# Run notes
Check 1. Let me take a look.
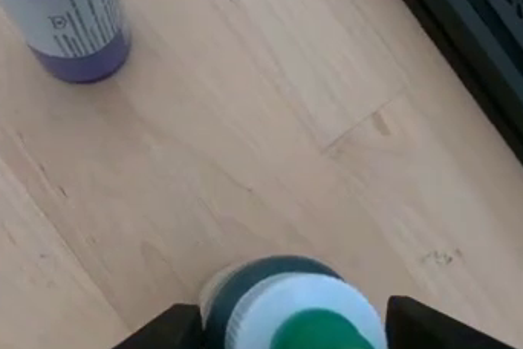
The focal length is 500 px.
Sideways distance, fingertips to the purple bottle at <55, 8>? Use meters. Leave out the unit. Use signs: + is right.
-0.060
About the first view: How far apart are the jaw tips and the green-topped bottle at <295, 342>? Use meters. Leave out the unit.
0.031
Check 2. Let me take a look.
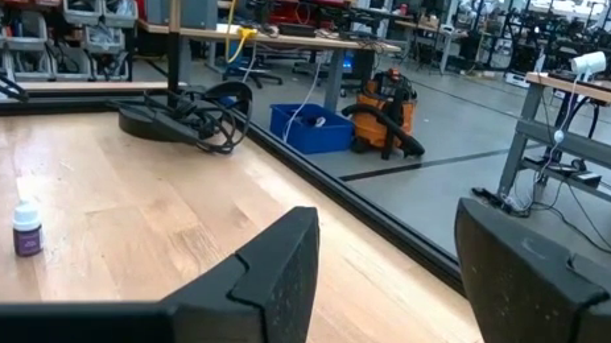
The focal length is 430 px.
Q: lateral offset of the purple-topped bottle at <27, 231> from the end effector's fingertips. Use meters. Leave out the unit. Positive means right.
-0.260
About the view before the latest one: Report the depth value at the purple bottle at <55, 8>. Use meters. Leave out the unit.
0.125
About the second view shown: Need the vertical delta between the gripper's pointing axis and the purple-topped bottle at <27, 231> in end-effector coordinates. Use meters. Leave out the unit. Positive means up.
-0.124
